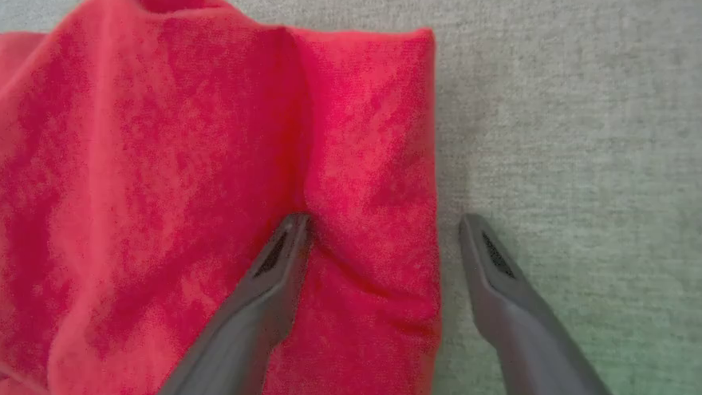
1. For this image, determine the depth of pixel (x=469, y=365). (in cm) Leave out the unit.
9.7
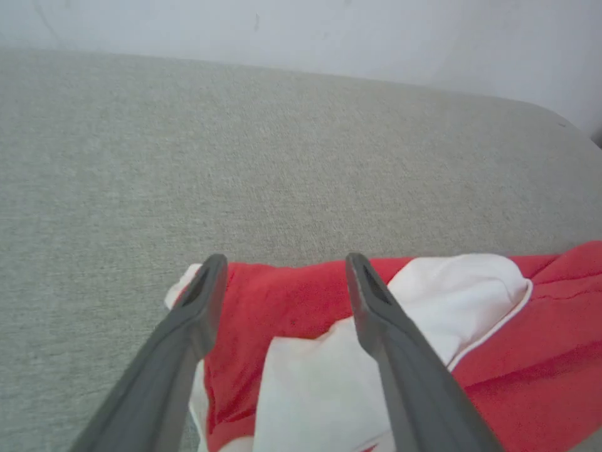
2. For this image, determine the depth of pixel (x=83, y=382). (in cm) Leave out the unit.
12.8
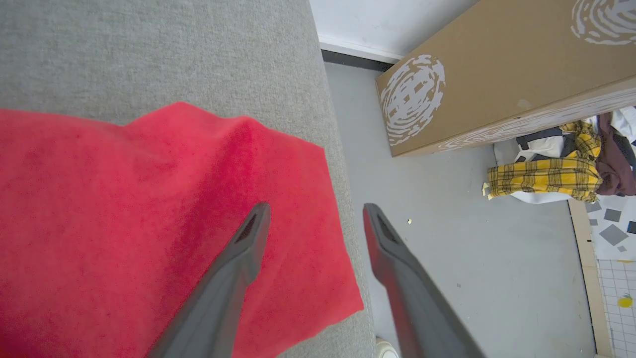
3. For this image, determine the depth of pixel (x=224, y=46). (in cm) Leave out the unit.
15.7
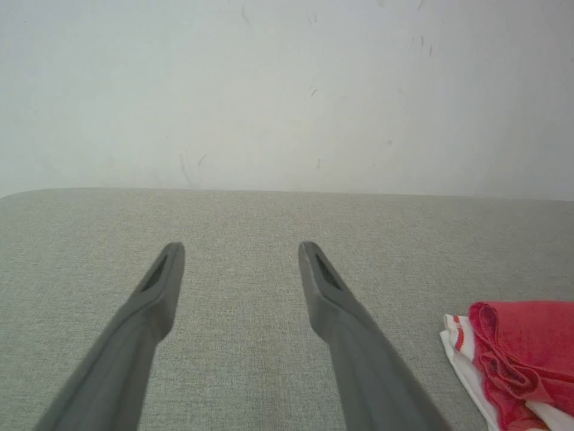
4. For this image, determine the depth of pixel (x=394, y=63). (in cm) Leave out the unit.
49.5
